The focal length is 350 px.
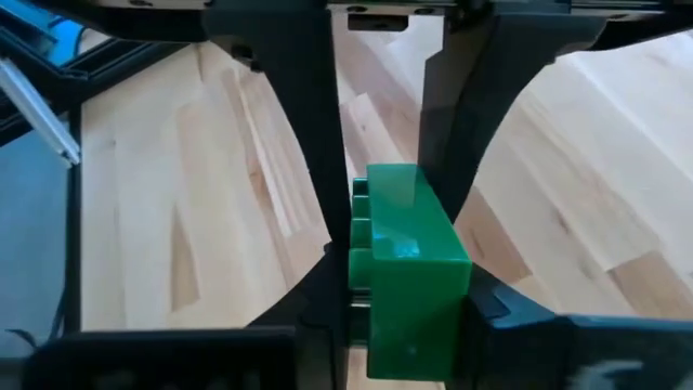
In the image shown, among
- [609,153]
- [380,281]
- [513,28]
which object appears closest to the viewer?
[380,281]

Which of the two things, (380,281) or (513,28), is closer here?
(380,281)

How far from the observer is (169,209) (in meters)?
0.377

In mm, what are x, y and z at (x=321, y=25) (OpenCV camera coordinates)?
(-8, -42, 85)

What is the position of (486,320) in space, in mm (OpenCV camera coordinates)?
(23, 22, 61)

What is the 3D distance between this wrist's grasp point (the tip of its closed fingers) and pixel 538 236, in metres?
0.212

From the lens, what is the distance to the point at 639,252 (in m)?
0.251

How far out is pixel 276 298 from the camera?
0.306 metres

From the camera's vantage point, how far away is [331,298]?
7.0 centimetres

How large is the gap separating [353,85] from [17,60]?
1.368 feet

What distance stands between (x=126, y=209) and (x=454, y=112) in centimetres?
41.0

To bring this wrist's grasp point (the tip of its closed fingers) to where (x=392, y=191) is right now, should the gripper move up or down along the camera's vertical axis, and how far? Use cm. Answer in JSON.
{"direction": "up", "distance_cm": 2.0}

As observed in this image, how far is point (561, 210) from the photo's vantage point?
276mm

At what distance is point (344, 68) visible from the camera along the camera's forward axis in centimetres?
39.2

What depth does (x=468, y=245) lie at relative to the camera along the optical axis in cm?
28.3

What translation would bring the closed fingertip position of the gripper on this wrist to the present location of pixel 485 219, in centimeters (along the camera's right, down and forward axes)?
(9.9, 0.0, 17.9)

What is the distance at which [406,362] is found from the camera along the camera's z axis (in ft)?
0.250

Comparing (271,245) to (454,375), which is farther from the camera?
(271,245)

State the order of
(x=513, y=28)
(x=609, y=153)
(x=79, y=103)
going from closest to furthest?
(x=513, y=28) → (x=609, y=153) → (x=79, y=103)

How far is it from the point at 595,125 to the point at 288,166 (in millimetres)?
279

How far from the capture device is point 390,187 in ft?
0.360

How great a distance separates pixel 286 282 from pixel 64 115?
16.91 inches

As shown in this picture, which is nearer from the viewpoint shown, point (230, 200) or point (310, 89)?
point (310, 89)

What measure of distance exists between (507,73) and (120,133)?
0.493 metres

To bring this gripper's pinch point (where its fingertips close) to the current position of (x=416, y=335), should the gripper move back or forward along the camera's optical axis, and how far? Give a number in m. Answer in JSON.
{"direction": "back", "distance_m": 0.035}

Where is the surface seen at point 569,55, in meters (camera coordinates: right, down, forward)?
(0.204, -0.132, 0.327)

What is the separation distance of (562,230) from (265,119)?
308 millimetres
